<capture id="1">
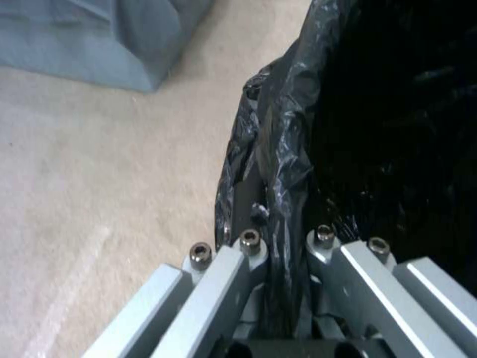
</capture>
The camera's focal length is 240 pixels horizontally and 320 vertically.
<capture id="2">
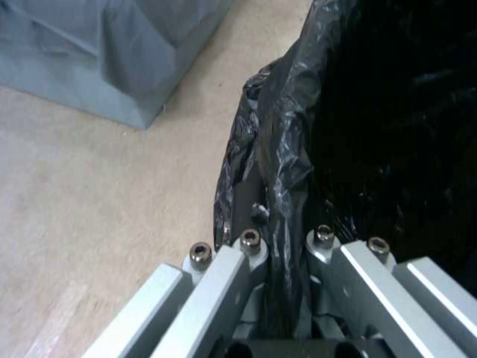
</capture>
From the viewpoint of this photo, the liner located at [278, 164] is 10.9 centimeters away.
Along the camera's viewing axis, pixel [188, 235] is 53.6 centimeters out.
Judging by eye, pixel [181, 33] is 66.3 centimeters from the camera.
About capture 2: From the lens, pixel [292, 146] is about 11.1 centimeters away.
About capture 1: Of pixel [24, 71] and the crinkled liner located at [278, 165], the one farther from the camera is pixel [24, 71].
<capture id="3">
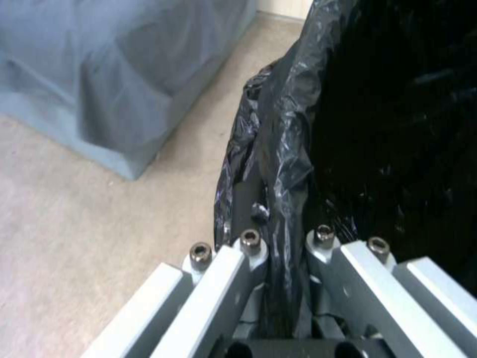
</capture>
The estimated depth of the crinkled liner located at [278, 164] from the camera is 10.5 centimeters.
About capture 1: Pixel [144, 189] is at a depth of 59.9 centimeters.
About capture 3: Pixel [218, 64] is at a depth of 84.4 centimeters.
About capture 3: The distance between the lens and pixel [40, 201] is 62.3 centimeters.
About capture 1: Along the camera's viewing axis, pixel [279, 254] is 9.7 centimeters out.
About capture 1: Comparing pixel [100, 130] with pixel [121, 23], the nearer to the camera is pixel [121, 23].
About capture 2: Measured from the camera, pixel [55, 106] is 82.0 centimeters away.
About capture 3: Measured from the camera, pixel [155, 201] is 59.7 centimeters away.
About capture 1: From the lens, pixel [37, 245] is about 56.8 centimeters away.
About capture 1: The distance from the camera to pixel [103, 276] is 51.0 centimeters.
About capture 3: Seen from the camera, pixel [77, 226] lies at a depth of 57.8 centimeters.
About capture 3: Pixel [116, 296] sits 48.7 centimeters from the camera.
